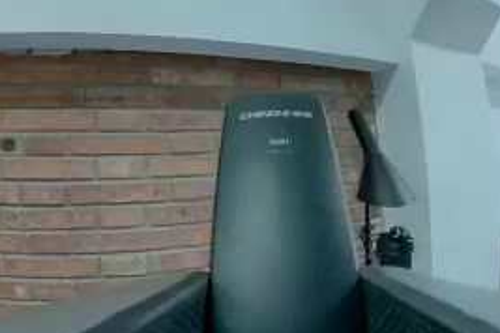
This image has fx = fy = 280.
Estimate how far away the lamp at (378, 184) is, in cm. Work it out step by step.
True size: about 11.4 cm
Edges: (359, 187), (406, 182)
Apparent size = sqrt((406 - 359)^2 + (187 - 182)^2) = 47 px
Distance from the camera = focal length * true size / apparent size = 280 * 11.4 / 47 = 67.9 cm
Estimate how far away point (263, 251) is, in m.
0.10
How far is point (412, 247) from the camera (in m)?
0.58
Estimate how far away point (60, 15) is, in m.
0.48
